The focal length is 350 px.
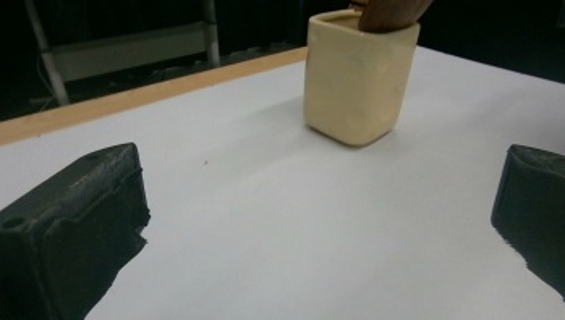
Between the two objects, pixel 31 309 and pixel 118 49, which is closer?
pixel 31 309

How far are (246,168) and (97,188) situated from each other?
9.47 inches

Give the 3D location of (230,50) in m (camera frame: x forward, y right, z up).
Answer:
(2.452, -0.353, 0.751)

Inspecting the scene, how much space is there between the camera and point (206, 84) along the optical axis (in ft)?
1.682

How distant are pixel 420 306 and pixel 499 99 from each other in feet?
1.194

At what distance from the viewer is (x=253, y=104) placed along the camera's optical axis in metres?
0.424

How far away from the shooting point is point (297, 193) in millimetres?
289

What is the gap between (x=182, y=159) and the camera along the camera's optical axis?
324 mm

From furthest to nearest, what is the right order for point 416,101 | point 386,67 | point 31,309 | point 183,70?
point 183,70 > point 416,101 > point 386,67 > point 31,309

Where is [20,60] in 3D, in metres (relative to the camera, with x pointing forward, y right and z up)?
(1.469, -1.065, 0.404)

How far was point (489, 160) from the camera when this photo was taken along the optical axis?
13.18 inches

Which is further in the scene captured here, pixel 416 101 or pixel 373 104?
pixel 416 101

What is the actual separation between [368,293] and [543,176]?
0.161 meters

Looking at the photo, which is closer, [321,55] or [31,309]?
[31,309]

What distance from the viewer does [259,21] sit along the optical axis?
2.469 m

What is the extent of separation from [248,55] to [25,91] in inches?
53.31

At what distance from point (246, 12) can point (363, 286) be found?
7.975 feet

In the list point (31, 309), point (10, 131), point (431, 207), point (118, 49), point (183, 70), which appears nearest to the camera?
point (31, 309)

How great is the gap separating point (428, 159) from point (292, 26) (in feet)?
8.046

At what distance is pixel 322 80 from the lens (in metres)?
0.327

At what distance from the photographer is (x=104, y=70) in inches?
62.49

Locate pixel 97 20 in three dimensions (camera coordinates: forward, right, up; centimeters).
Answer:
(179.5, -91.8, 69.8)

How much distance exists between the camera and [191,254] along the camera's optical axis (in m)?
0.233
